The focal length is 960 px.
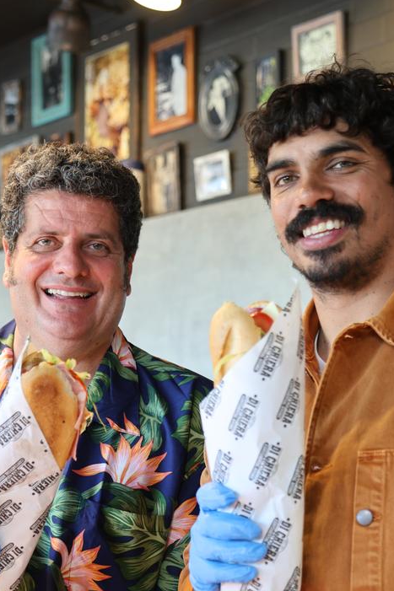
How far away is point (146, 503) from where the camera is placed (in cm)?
153

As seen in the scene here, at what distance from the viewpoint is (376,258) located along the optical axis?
1.46 meters

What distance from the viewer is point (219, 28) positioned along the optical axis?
4.53m

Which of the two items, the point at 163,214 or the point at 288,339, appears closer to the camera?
the point at 288,339

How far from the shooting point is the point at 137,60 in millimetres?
4909

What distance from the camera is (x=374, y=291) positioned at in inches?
57.5

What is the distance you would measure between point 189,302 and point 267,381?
115 inches

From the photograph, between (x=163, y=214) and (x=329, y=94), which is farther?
(x=163, y=214)

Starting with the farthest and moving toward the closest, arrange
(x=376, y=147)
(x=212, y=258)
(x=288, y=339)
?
1. (x=212, y=258)
2. (x=376, y=147)
3. (x=288, y=339)

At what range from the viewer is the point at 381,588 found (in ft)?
3.90

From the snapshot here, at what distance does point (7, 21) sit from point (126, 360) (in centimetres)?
432

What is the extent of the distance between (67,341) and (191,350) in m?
2.47

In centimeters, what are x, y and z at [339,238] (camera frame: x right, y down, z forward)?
(21, -9, 145)

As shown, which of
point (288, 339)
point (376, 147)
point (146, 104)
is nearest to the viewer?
point (288, 339)

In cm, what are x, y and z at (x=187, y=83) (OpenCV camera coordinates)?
(-4, -100, 463)

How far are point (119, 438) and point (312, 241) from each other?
448 millimetres

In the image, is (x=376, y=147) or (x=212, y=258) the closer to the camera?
(x=376, y=147)

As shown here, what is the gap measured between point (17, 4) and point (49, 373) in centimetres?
441

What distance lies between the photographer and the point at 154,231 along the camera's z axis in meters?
4.29

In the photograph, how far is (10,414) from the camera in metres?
1.28

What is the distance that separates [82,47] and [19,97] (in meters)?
1.31

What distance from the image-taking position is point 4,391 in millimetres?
1466

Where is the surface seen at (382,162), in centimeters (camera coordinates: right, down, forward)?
(30, -21, 158)
